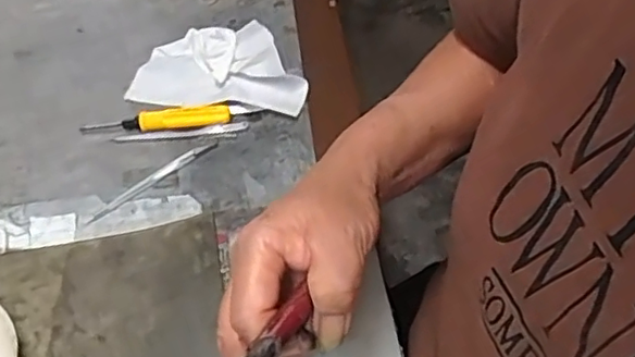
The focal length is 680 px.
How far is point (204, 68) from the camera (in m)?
0.545
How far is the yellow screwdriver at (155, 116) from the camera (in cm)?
52.8
